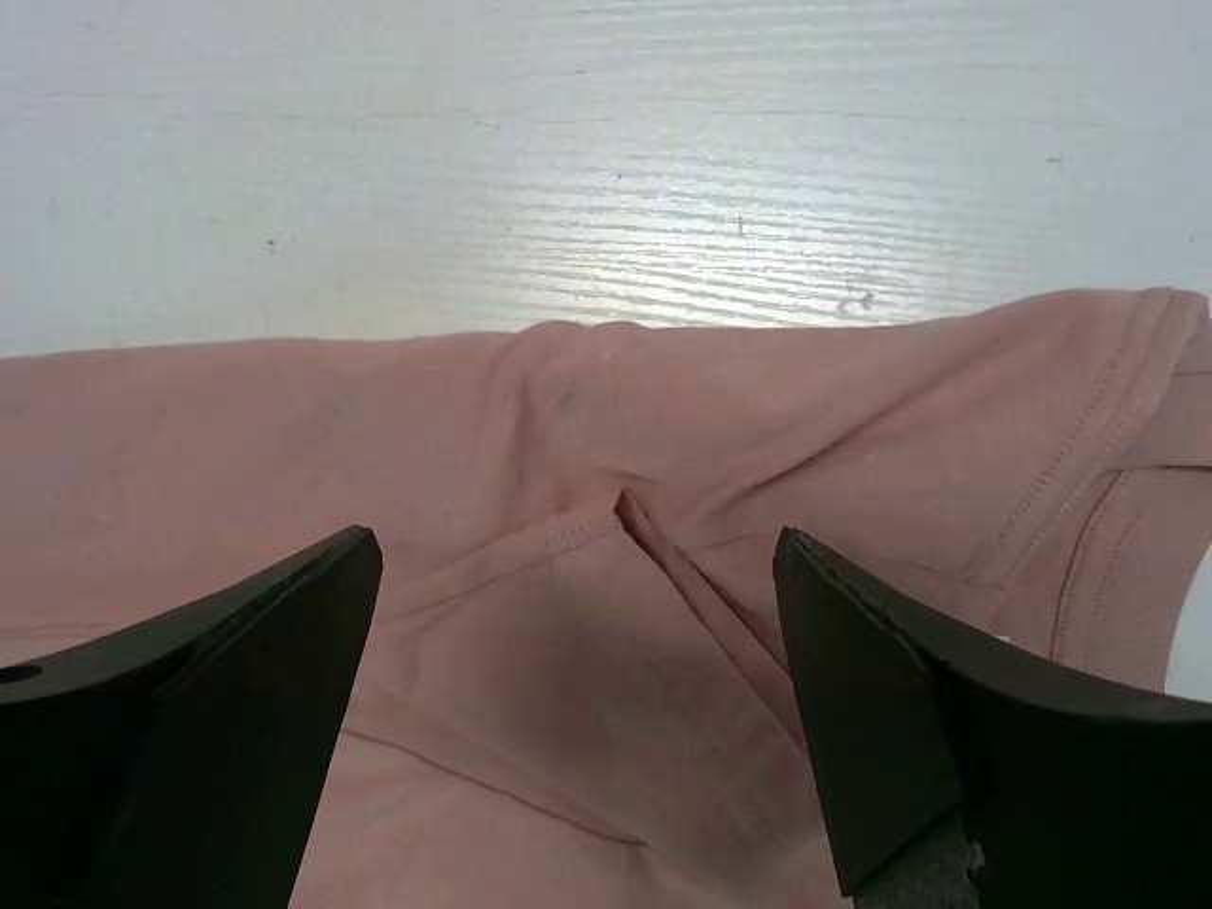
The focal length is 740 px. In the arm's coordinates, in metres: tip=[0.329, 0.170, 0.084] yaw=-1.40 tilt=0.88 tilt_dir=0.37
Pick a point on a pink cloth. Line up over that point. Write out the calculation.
Pink cloth: pixel (285, 436)
Where the gripper would land: (642, 514)
Gap right in the image: about -0.120 m
Gap up in the image: about 0.023 m
Image right, in the arm's axes = (cos(yaw), sin(yaw)) = (cos(-1.40), sin(-1.40)) = (0.170, -0.985)
Image up, in the arm's axes = (-sin(yaw), cos(yaw)) = (0.985, 0.170)
Move = gap right * image right + gap up * image up = -0.120 * (0.170, -0.985) + 0.023 * (0.985, 0.170) = (0.002, 0.122) m
Goal = tip + move = (0.329, 0.170) + (0.002, 0.122) = (0.331, 0.292) m
Length of the move = sqrt(0.002^2 + 0.122^2) = 0.122 m
Lined up before moving (within 0.02 m)? 0.122 >= 0.02, so no
